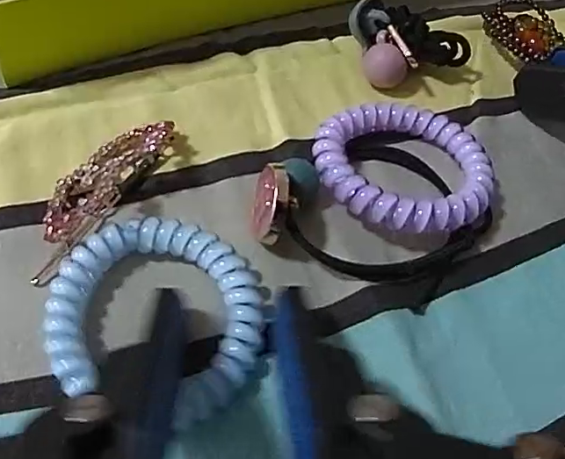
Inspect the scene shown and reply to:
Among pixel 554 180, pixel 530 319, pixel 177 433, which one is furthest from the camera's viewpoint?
pixel 554 180

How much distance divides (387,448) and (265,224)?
0.239ft

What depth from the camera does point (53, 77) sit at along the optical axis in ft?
0.548

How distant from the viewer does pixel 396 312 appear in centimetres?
13.4

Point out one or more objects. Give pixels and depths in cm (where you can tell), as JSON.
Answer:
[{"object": "blue coil hair tie", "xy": [148, 255]}, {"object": "lime box", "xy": [271, 1], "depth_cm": 18.3}]

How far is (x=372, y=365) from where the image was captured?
0.415 feet

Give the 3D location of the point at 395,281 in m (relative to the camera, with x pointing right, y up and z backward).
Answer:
(0.030, -0.014, -0.139)

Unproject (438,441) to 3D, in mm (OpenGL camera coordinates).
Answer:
(25, -33, -78)

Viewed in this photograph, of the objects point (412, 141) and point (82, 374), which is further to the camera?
point (412, 141)

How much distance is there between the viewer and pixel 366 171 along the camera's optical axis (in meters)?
0.159

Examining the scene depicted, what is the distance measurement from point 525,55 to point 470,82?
0.029m

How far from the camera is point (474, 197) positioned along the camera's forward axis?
14.1 cm

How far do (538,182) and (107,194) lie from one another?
0.436ft

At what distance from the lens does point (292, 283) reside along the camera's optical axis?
0.449 ft

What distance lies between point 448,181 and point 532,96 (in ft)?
0.156

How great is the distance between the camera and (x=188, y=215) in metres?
0.145

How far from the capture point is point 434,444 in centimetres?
7.6

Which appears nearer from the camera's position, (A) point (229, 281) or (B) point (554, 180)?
(A) point (229, 281)
